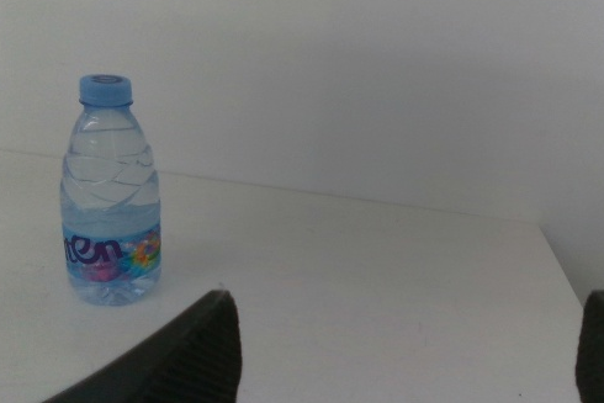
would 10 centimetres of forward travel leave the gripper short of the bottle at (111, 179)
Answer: Yes.
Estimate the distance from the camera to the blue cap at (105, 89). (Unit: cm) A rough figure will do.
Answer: 37
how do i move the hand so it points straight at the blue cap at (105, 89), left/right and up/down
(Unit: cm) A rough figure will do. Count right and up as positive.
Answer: -19, +1
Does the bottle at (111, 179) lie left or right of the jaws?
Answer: left
